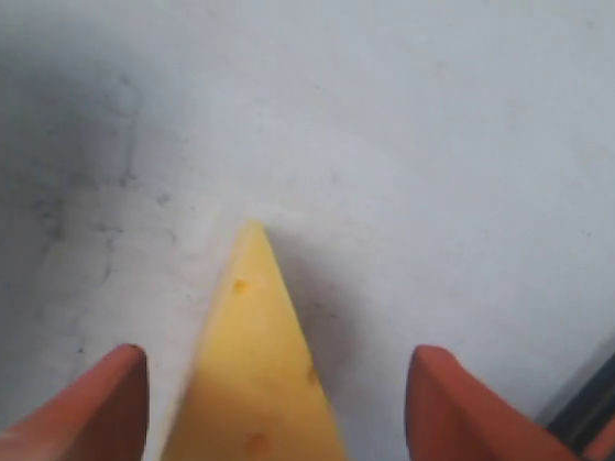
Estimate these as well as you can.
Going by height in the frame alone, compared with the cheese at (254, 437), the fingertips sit higher.
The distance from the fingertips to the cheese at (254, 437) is 16 mm.
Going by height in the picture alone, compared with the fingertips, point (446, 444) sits lower.
